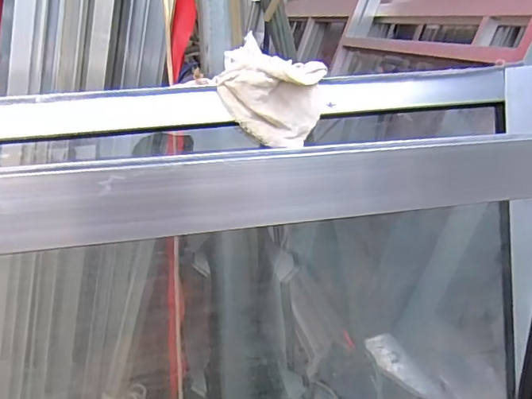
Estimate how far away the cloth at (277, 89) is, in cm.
60.6
